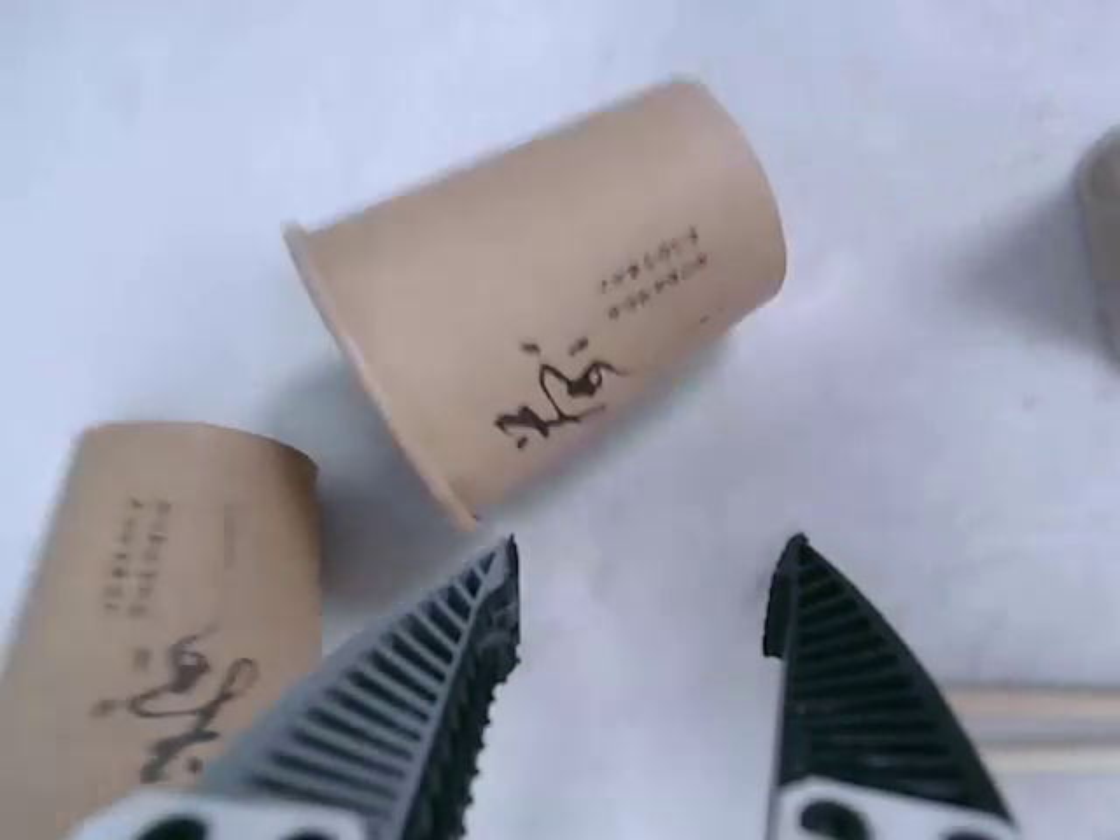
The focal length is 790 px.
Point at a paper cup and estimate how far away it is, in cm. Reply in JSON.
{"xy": [543, 298], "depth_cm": 13.4}
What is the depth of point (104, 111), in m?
0.248
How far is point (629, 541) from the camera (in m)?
0.182
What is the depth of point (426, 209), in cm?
13.3
